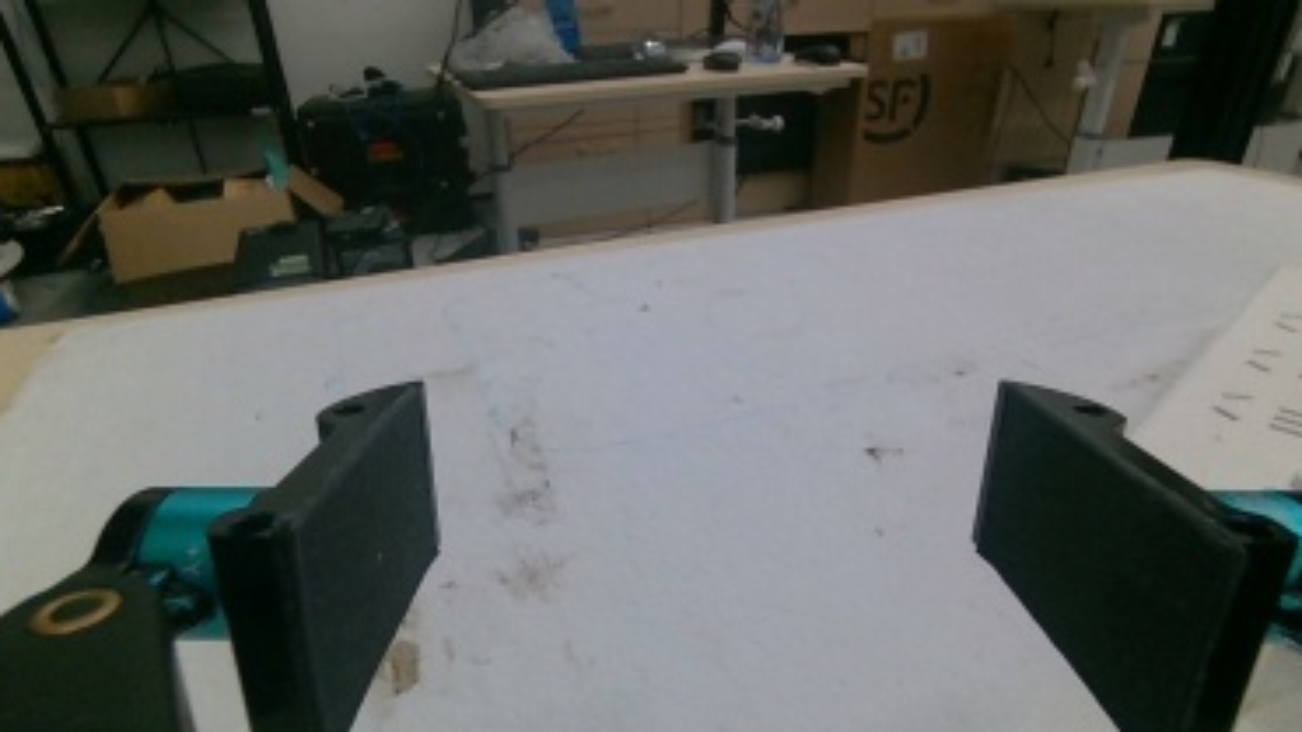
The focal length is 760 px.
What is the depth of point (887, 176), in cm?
248.5
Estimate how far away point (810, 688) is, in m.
0.179
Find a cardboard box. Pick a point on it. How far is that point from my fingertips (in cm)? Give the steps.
Where the fingertips would meet: pixel (705, 470), depth ~ 11.4 cm
Cardboard box: pixel (904, 127), depth ~ 242.3 cm
Ahead = object depth - fingertip depth = 242.3 - 11.4 = 230.9 cm
Right of the fingertips ~ 83.3 cm
Down from the fingertips ~ -94.3 cm
Total distance = sqrt(ahead**2 + right**2 + down**2) = sqrt(230.9**2 + 83.3**2 + (-94.3)**2) = 263.0 cm
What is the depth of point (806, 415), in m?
0.285
